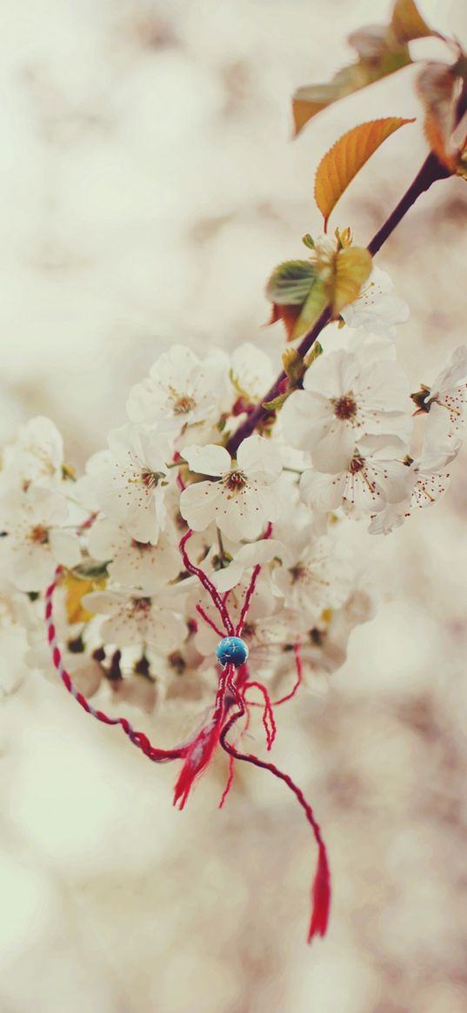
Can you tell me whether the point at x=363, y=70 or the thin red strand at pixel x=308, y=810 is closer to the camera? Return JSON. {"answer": "point at x=363, y=70"}
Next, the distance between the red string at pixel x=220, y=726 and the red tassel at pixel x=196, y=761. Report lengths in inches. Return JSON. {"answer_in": 0.4}
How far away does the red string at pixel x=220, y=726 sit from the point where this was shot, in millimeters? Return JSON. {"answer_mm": 286}
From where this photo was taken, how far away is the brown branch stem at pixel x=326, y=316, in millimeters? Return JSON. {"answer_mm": 275}
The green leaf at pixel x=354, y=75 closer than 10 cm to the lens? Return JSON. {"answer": false}
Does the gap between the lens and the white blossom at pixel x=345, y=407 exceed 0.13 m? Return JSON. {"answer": true}
